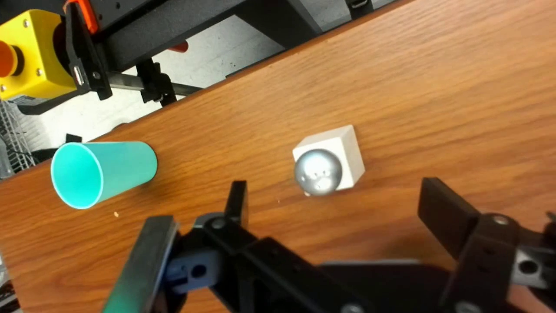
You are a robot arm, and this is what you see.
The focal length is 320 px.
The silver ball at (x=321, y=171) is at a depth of 18.5 centimeters.
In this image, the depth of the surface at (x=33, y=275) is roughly 36.9 centimeters.
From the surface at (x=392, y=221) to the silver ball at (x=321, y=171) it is 8.4 centimeters.
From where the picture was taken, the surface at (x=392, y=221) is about 23.3 centimeters away.
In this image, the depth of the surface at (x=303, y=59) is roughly 23.9 centimeters.
